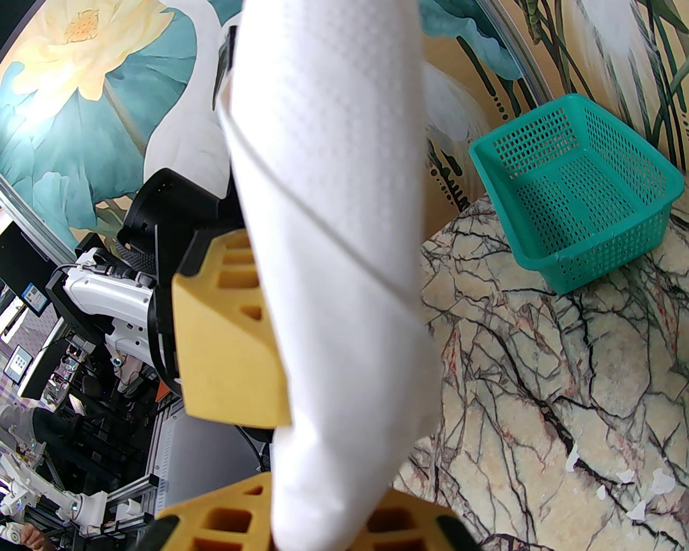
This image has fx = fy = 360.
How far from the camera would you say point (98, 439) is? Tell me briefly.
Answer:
241.7 cm.
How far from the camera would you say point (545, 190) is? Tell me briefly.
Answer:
50.3 cm.
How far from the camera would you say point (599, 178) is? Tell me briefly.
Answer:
41.7 cm.
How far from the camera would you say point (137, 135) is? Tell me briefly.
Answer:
56.6 cm.
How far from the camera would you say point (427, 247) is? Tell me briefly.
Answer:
64.6 cm.
